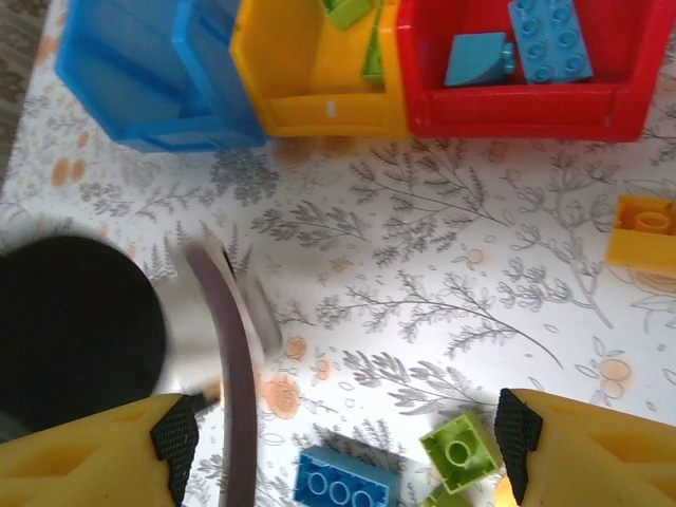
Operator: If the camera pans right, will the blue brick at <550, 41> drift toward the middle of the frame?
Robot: yes
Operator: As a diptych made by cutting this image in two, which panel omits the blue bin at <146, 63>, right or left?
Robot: right
